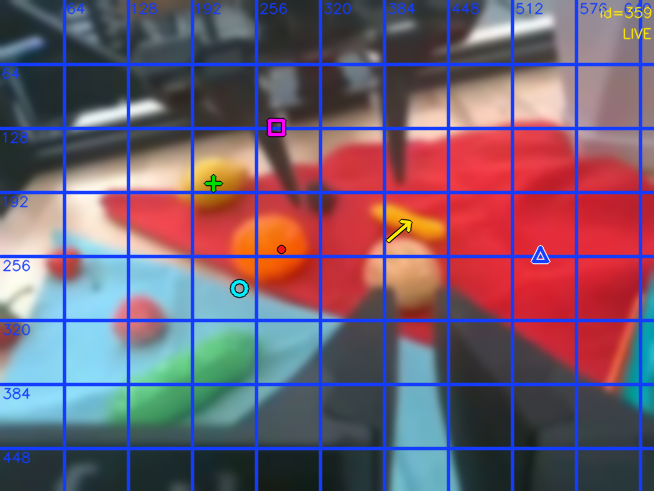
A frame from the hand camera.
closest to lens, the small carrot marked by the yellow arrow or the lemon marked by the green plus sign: small carrot
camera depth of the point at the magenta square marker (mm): 307
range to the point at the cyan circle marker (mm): 396
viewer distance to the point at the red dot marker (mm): 383
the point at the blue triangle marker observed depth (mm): 352
